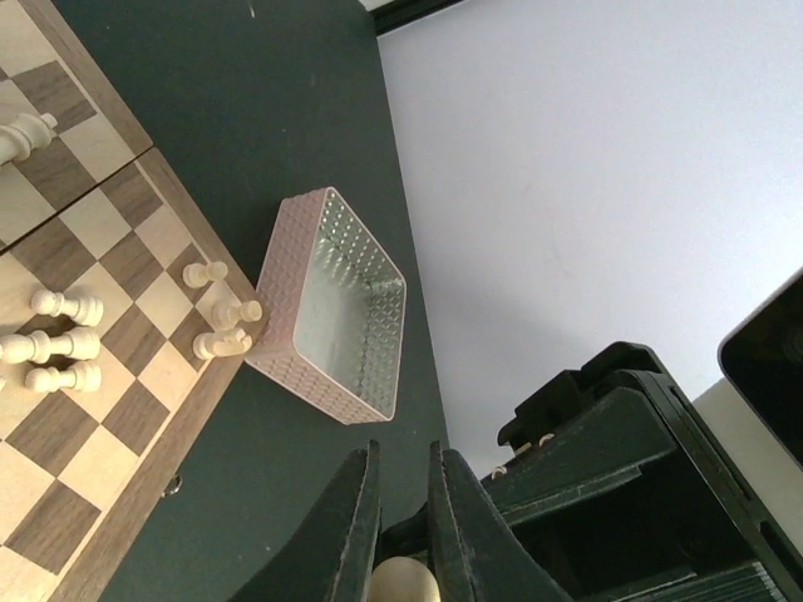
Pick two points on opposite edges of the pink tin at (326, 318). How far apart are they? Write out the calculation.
True size ≈ 20.0 cm
Edge pixels: (318, 407), (339, 193)
Size in pixels = √((339 − 318)² + (407 − 193)²) = 215 px
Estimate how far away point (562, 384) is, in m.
0.159
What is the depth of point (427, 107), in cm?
78.2
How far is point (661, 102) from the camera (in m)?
0.655
